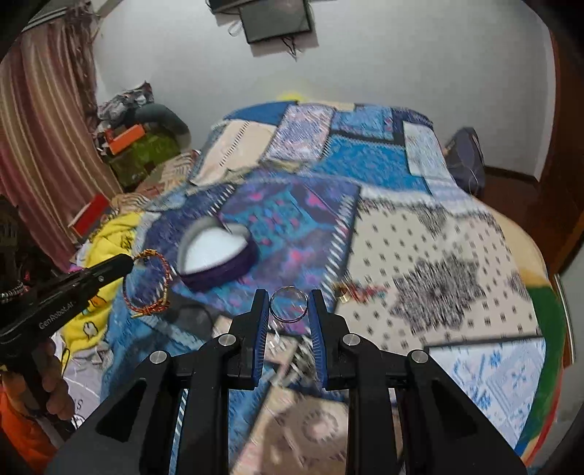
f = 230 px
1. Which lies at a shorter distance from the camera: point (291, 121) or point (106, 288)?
point (106, 288)
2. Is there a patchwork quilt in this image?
yes
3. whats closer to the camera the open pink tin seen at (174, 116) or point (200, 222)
no open pink tin in this image
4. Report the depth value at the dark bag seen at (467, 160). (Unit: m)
0.957 meters
